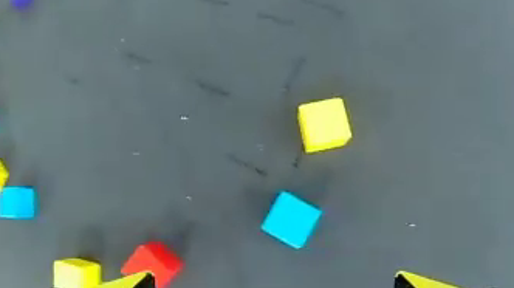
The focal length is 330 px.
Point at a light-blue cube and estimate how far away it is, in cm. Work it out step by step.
Position in the image: (293, 219)
Edges: (269, 208), (312, 232)
Span in the image = sqrt((312 - 269)**2 + (232 - 208)**2) = 49 px
Real span ~ 3.4 cm
Distance from the camera = focal length * real span / span in the image = 330 * 3.4 / 49 = 22.9 cm
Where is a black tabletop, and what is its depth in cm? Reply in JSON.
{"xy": [431, 36], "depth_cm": 27.0}
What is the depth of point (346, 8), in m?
0.278
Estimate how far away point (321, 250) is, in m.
0.247
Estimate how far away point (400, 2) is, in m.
0.277
